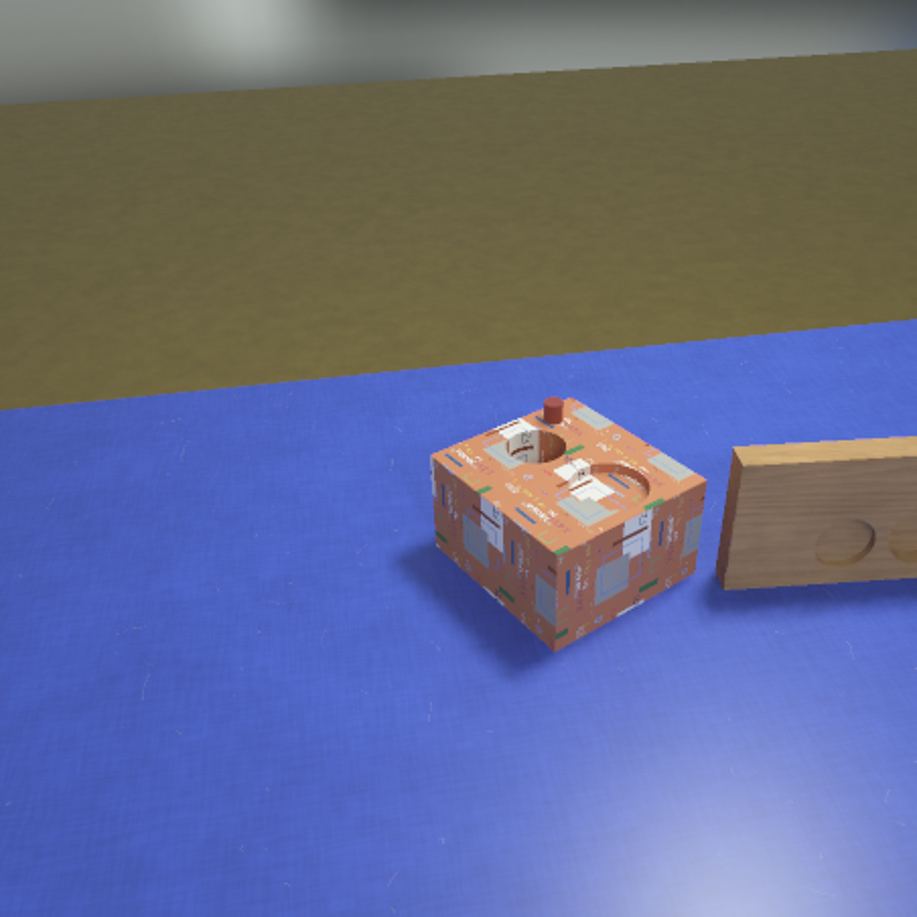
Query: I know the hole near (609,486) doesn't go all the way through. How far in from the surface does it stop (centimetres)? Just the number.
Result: 0.8
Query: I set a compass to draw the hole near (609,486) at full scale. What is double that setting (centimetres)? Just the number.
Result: 5.3
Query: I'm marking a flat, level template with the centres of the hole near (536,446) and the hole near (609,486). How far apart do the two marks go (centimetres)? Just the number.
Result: 6.7
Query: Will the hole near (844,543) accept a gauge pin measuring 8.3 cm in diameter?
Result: No.
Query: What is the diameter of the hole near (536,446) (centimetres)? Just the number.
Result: 4.2
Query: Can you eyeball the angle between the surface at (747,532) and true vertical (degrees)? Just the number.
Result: 0
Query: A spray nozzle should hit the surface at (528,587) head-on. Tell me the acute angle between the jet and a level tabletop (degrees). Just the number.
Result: 0
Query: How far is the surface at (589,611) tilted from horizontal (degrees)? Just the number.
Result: 90
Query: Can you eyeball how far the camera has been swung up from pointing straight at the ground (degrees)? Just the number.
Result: 56
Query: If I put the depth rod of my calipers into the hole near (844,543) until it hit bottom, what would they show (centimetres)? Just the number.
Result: 0.6
